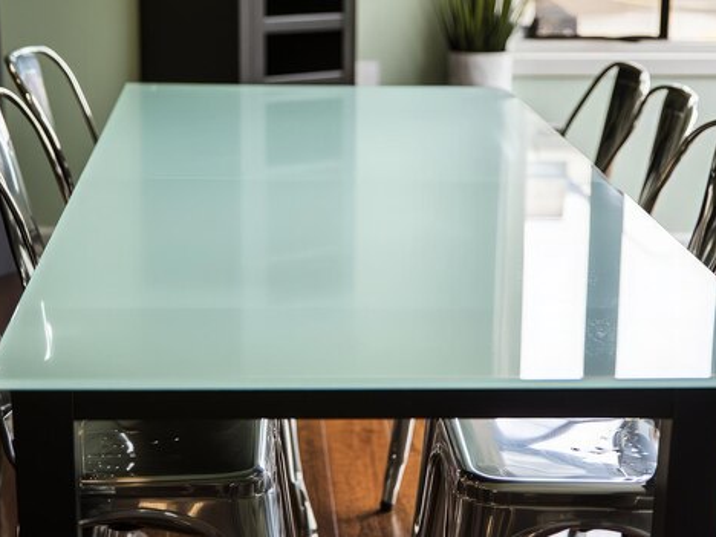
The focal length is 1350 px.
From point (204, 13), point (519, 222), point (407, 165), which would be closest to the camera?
point (519, 222)

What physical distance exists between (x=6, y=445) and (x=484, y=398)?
0.76 metres

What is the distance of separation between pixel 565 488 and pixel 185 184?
0.85 m

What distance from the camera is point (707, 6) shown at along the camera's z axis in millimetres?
4707

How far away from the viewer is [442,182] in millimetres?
2299

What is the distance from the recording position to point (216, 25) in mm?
4076

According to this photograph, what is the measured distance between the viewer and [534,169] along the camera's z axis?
2437 millimetres

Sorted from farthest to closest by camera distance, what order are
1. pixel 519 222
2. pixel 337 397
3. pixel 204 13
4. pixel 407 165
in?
1. pixel 204 13
2. pixel 407 165
3. pixel 519 222
4. pixel 337 397

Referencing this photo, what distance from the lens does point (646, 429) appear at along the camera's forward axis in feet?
6.50

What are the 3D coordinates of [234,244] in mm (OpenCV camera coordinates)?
(-168, -33, 1851)

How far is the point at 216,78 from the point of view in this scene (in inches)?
162

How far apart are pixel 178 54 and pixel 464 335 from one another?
9.70ft

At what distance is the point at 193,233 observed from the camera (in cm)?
191

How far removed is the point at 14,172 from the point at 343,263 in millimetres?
917

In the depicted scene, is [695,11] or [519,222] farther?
[695,11]

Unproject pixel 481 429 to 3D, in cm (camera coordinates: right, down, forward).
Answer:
(18, 23, 192)

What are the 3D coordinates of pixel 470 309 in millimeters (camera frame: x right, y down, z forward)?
(131, 48, 1569)

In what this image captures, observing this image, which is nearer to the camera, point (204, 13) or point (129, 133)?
point (129, 133)

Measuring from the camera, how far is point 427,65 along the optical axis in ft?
14.9

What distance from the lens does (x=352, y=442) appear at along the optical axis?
120 inches

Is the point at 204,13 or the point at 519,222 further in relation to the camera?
the point at 204,13

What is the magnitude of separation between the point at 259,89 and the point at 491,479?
184 cm

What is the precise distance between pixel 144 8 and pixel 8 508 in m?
2.10
